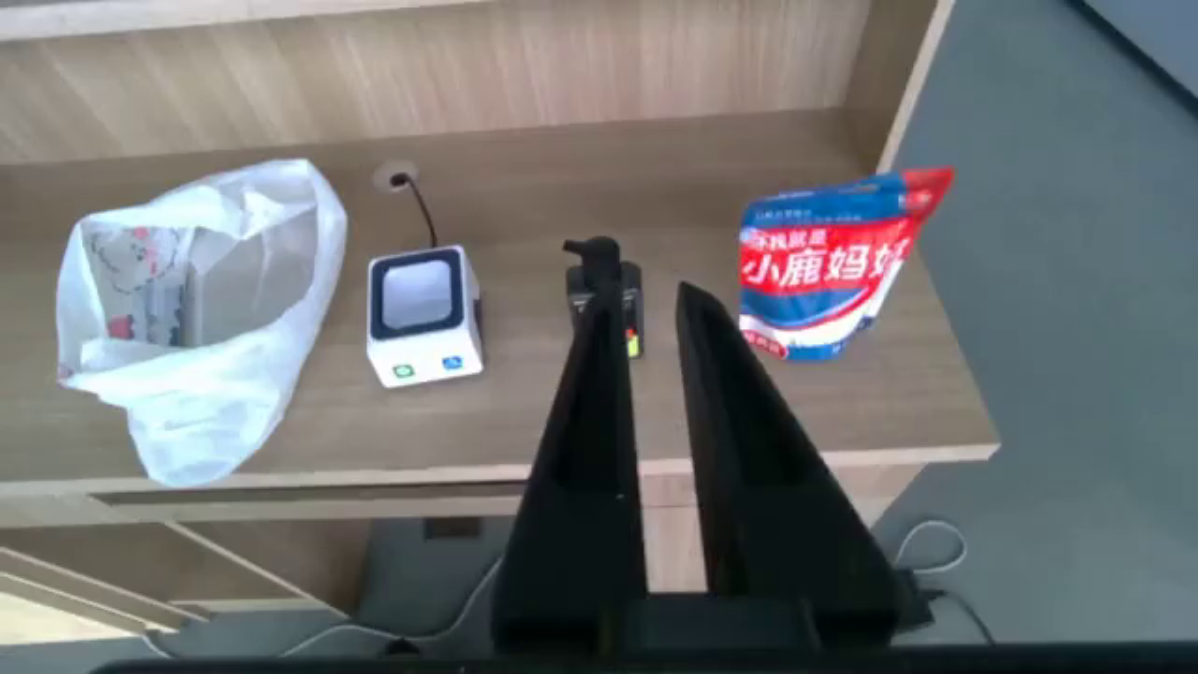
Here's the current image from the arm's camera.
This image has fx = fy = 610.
| the bag at column 201, row 270 breadth | 25.8 cm |
